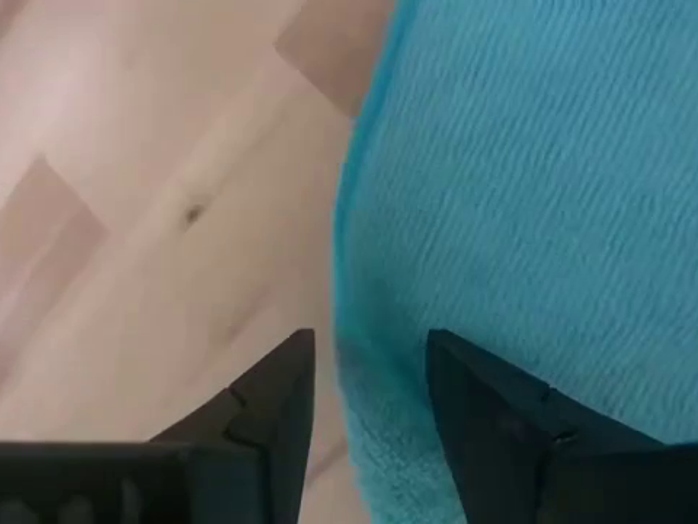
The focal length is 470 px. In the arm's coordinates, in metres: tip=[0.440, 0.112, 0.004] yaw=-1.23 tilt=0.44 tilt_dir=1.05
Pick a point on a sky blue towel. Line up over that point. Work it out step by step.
Sky blue towel: at (562, 226)
Spot straight below the gripper: (380, 336)
Gap right in the picture ≈ 0.042 m
Gap up in the picture ≈ 0.028 m
Picture right, in the arm's axes = (cos(yaw), sin(yaw)) = (cos(-1.23), sin(-1.23)) = (0.334, -0.942)
Picture up, in the arm's axes = (-sin(yaw), cos(yaw)) = (0.942, 0.334)
Move = gap right × picture right + gap up × picture up = 0.042 × (0.334, -0.942) + 0.028 × (0.942, 0.334) = (0.040, -0.030) m
Target = tip + move = (0.440, 0.112) + (0.040, -0.030) = (0.480, 0.082) m
Distance to move = √(0.040² + (-0.030)²) = 0.050 m
Already lined up (within 0.02 m)? 0.050 ≥ 0.02, so no
